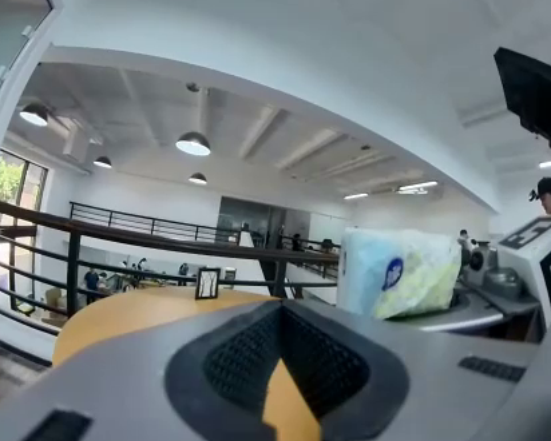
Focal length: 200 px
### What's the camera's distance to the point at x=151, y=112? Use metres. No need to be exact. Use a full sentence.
From the lens, the point at x=151, y=112 is about 3.18 m away.

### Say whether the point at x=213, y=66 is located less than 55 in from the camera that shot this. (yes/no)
yes

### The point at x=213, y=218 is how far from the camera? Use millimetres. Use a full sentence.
The point at x=213, y=218 lies at roughly 5266 mm from the camera.

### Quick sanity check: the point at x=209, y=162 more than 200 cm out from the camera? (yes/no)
yes

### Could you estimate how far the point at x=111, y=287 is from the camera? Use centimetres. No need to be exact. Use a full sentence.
From the viewpoint of this photo, the point at x=111, y=287 is 449 cm away.

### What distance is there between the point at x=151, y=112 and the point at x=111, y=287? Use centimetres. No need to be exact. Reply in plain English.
Straight-line distance, the point at x=151, y=112 to the point at x=111, y=287: 459 cm.

